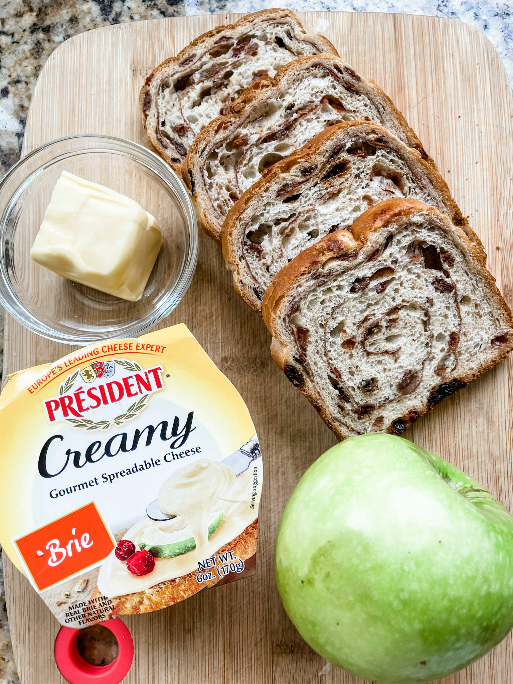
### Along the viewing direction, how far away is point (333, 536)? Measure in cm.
Approx. 32.8 centimeters

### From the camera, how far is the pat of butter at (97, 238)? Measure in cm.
Approx. 37.0 centimeters

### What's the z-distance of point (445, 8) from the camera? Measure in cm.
Approx. 42.6 centimeters

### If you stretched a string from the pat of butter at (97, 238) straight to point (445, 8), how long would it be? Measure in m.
Approx. 0.207 meters

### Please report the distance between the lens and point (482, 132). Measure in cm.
Approx. 40.7 centimeters

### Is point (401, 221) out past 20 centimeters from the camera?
Yes

